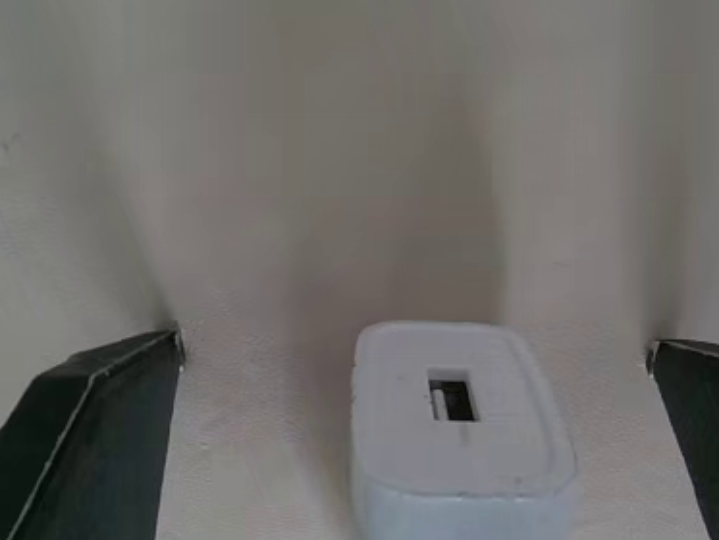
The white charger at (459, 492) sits 74 mm from the camera.
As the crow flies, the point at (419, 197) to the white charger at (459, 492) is 39 mm.
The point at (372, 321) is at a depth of 103 mm.
